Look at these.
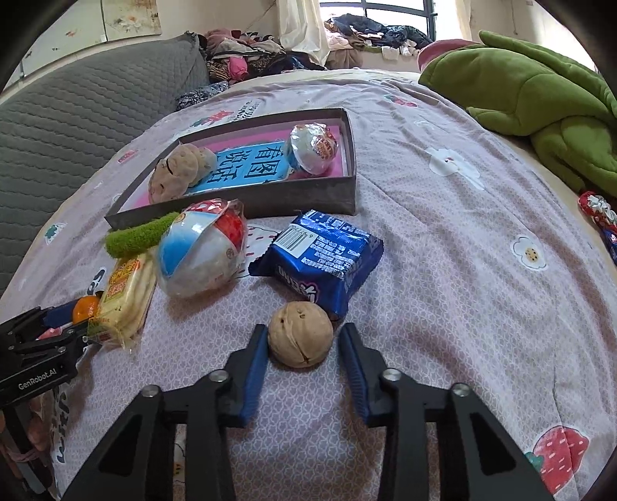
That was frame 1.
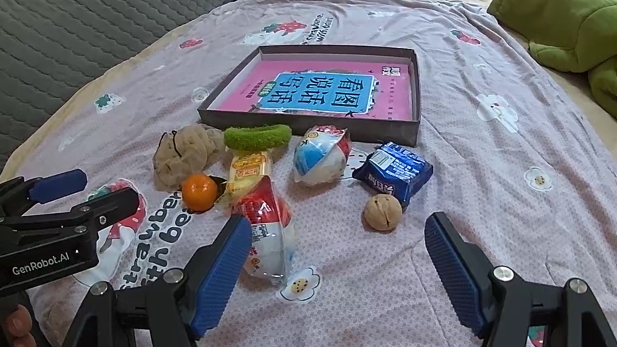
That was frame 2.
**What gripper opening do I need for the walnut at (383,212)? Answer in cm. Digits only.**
3.4

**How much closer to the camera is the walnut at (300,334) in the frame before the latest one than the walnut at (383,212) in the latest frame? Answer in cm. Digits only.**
12.8

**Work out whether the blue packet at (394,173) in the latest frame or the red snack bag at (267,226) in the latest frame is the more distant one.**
blue packet

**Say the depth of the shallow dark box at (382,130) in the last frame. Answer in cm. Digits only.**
32.9

